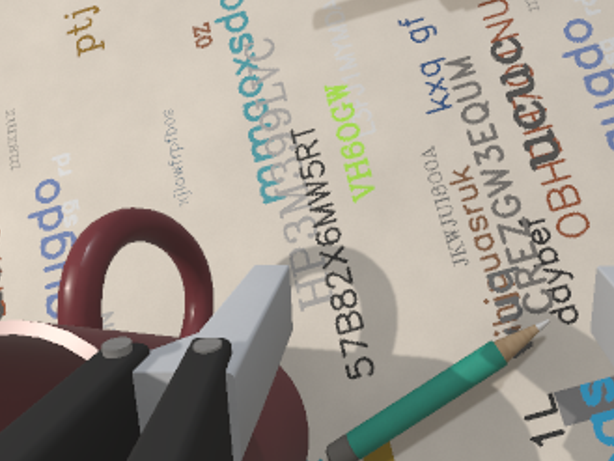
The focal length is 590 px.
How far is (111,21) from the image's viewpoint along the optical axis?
293 mm

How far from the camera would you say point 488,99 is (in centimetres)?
23.5

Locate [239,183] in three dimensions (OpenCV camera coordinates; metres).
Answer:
(-0.027, -0.020, 0.256)

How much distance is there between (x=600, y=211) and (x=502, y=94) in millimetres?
62

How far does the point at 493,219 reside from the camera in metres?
0.223

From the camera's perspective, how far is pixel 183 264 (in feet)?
0.677

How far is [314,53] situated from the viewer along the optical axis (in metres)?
0.261

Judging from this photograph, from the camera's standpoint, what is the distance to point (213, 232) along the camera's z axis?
0.254 meters

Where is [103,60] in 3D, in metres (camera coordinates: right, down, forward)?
(-0.092, -0.079, 0.289)

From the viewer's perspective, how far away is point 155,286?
25.5 cm

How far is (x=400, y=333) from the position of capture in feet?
0.734

